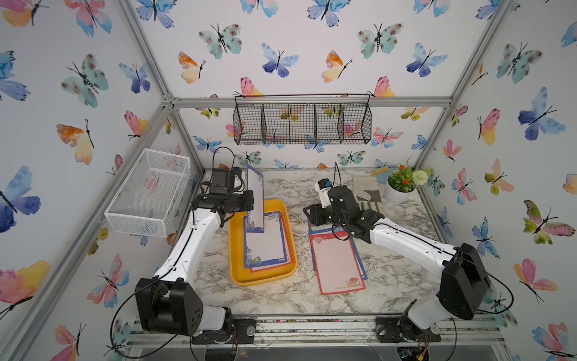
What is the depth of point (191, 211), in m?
0.538
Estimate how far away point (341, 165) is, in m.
1.262
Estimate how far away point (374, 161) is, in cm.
124.0
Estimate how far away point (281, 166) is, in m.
1.264
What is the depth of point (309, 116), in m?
0.979
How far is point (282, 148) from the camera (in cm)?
116.8
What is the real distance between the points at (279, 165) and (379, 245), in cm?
80.3
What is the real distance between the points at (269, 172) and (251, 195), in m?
0.530
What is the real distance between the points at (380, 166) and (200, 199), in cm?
100.0
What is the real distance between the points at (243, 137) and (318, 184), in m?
0.449
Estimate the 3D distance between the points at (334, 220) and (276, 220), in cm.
39.6
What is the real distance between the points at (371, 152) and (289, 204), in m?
0.511
